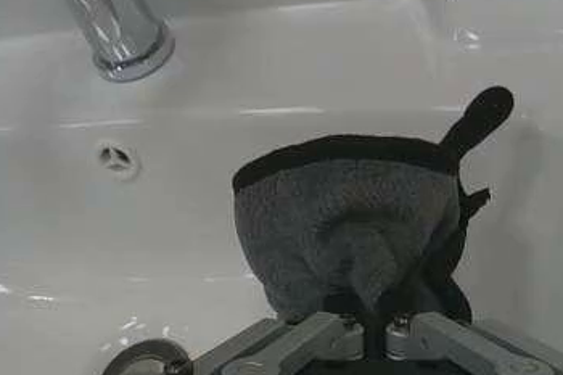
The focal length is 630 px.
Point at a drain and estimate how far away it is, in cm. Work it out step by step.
Location: (115, 156)
Opposite edges: (96, 145), (138, 172)
Size in the image = sqrt((138 - 96)^2 + (172 - 145)^2) = 50 px
Real size ≈ 2.8 cm
Distance from the camera = focal length * real size / size in the image = 630 * 2.8 / 50 = 35.3 cm
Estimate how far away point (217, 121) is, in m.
0.341
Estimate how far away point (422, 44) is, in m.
0.344
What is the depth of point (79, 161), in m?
0.373
